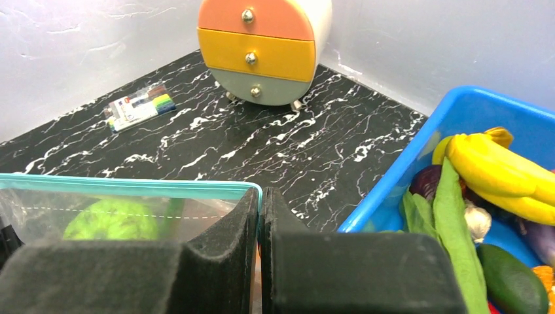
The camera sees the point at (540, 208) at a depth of 34 cm.
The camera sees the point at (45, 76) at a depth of 63 cm.
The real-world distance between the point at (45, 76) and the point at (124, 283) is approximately 80 cm.
